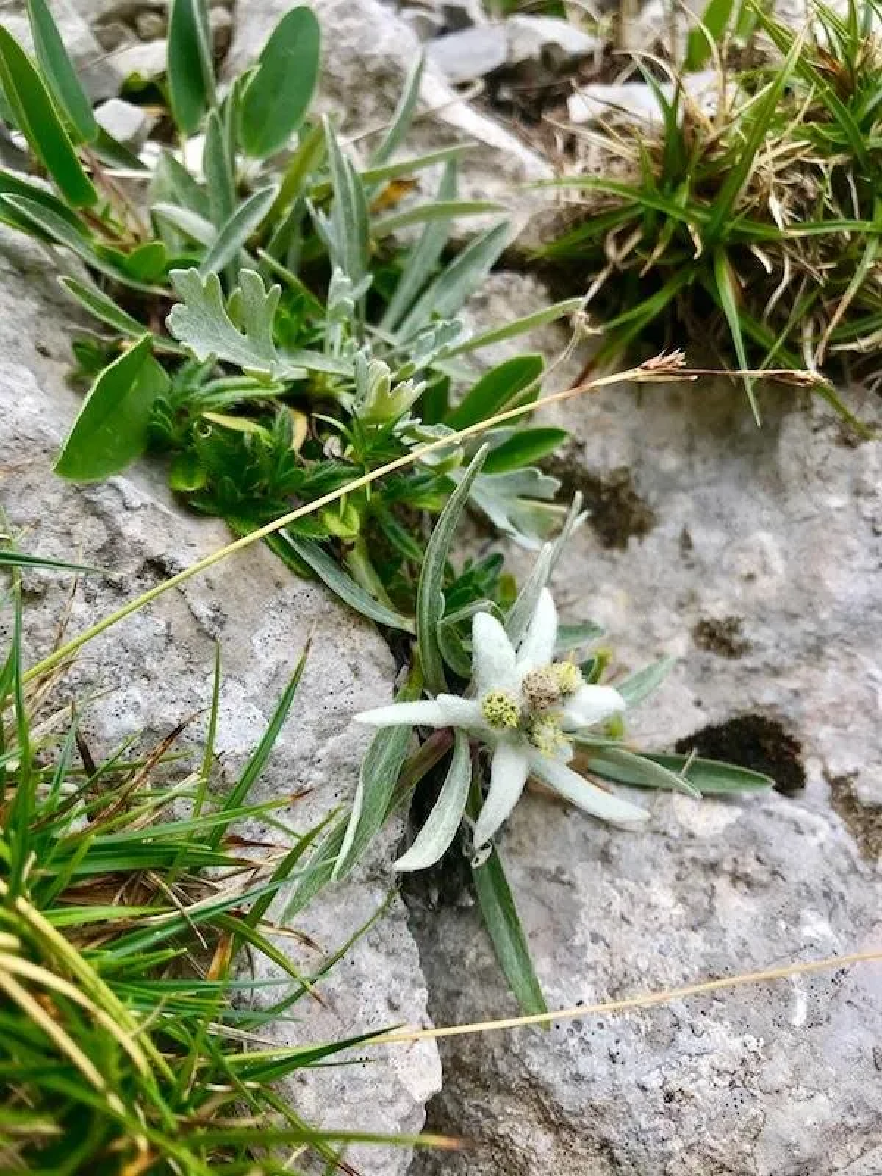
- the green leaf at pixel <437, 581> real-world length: 4.4cm.
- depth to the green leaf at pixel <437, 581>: 24.2cm.
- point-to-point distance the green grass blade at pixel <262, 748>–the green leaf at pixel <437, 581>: 4.4cm.
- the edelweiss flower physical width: 4.2cm.
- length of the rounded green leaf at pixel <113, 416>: 2.8cm.
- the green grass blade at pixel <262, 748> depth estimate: 22.3cm.
